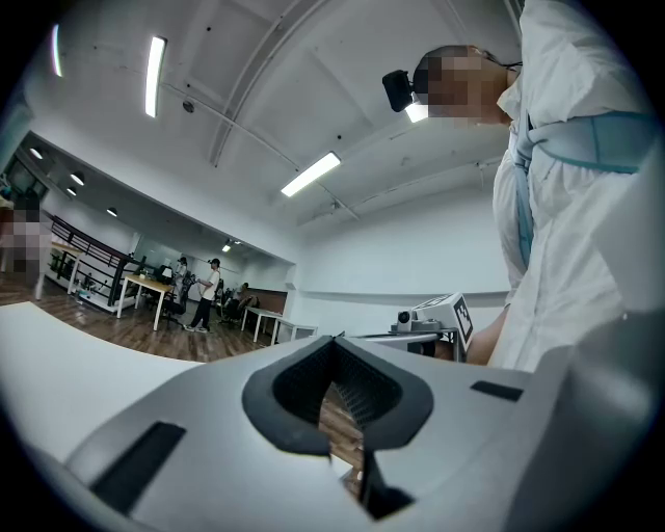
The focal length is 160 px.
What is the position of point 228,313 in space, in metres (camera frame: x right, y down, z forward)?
(-3.336, 1.565, 4.345)

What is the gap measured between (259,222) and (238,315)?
10.027 ft

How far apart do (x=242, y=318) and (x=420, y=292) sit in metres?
5.10

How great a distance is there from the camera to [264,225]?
135.92 inches

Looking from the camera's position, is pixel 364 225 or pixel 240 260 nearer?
pixel 364 225

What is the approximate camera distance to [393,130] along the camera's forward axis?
162.9 centimetres

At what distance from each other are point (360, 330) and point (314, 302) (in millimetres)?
1317

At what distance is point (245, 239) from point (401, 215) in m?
3.17

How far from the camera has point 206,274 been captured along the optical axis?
4.94 meters

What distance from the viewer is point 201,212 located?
96.03 inches

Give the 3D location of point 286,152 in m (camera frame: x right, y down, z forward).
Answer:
(-0.804, -1.934, 2.314)

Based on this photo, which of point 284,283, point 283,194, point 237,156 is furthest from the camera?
point 284,283

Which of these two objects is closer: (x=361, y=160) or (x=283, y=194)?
(x=361, y=160)

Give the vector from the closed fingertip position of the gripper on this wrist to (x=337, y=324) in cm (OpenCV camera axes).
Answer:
(7.1, 109.2, 274.5)

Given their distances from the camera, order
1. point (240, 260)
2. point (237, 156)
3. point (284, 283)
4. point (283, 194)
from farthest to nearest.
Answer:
point (240, 260) > point (284, 283) > point (283, 194) > point (237, 156)

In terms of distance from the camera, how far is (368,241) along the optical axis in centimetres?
293.7

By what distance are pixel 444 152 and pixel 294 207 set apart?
322.1 cm

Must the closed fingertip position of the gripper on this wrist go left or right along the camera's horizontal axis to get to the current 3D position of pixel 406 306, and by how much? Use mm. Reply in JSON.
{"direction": "right", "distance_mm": 1087}

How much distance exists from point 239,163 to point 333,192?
78.67 inches

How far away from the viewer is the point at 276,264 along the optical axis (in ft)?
16.57

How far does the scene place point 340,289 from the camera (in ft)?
9.87

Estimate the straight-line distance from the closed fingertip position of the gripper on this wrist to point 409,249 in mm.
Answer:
2565

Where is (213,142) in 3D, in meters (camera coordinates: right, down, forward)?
(-2.198, -2.241, 2.037)

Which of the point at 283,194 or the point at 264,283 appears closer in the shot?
the point at 283,194

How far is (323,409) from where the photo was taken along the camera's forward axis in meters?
1.35

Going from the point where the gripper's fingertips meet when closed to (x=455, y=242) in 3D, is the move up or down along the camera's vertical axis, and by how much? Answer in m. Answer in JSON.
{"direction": "up", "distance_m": 0.363}

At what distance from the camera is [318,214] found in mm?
3487
